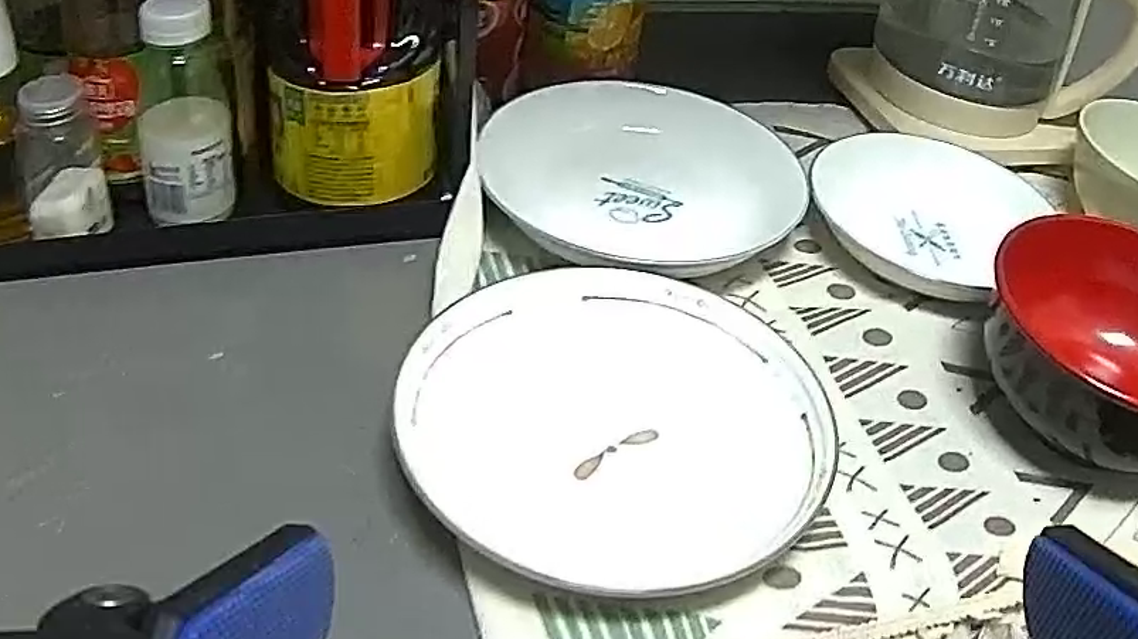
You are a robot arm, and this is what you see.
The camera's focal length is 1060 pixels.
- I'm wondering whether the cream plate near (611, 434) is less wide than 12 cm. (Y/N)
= N.
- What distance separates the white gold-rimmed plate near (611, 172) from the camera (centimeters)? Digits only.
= 66.6
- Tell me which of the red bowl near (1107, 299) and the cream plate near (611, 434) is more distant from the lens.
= red bowl
